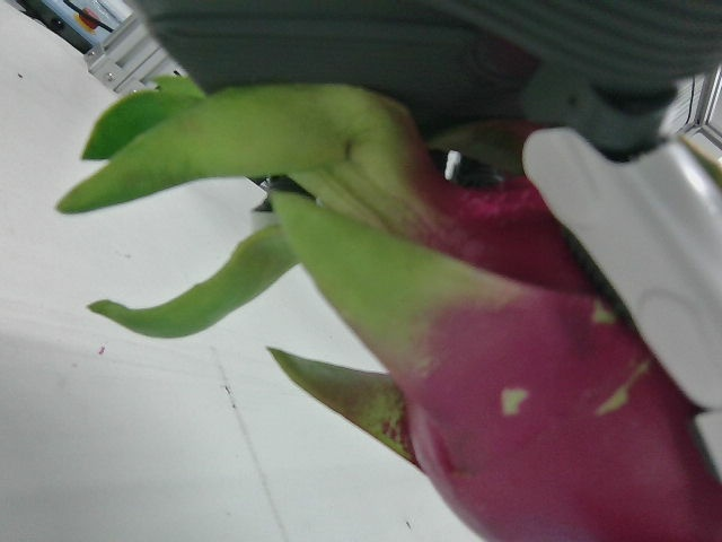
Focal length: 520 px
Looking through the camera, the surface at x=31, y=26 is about 0.50 m away.
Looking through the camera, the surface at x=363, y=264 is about 0.09 m away.
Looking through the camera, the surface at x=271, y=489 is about 0.36 m away.
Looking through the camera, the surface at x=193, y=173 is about 0.10 m away.
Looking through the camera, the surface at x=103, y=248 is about 0.37 m away.
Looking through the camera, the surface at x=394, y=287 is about 0.09 m away.
